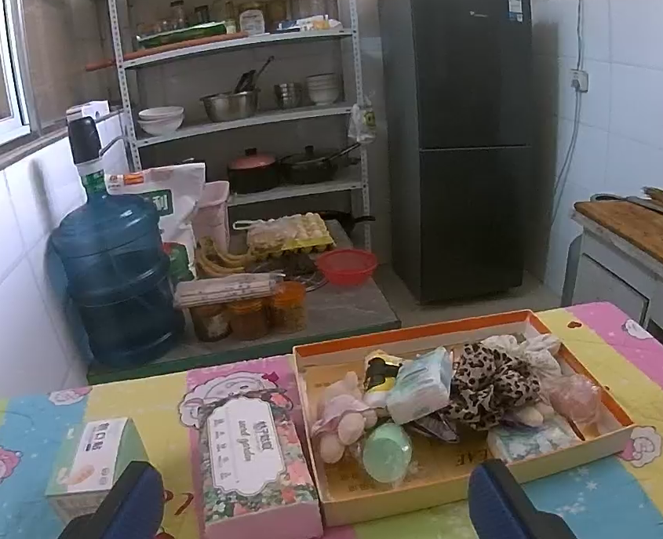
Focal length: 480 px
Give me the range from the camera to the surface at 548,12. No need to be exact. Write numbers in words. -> one hundred eighty-nine centimetres
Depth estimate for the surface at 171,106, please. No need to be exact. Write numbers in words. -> two hundred seventeen centimetres
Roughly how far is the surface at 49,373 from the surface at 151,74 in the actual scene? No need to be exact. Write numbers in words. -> one hundred seventy centimetres
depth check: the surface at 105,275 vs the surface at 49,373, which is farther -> the surface at 105,275
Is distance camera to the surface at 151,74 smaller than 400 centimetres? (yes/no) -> yes
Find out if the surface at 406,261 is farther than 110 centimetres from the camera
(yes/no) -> yes
